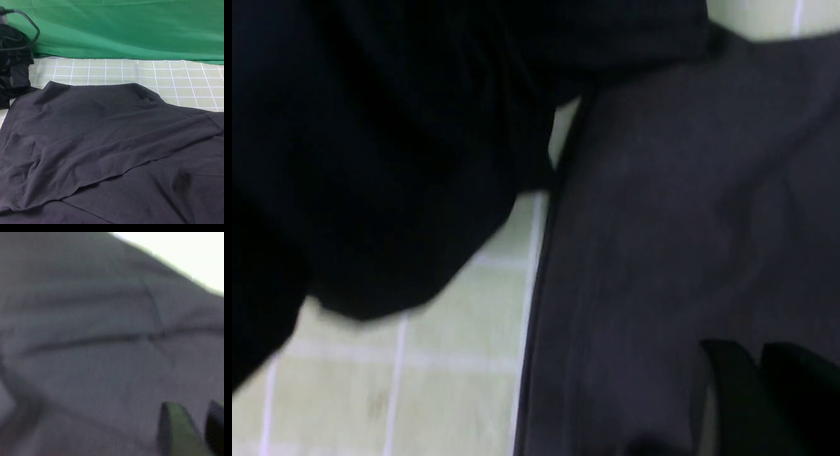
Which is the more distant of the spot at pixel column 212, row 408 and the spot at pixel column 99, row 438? The spot at pixel column 99, row 438.
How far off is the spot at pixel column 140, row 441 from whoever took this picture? 26.6 cm.
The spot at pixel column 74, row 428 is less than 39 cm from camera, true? Yep.
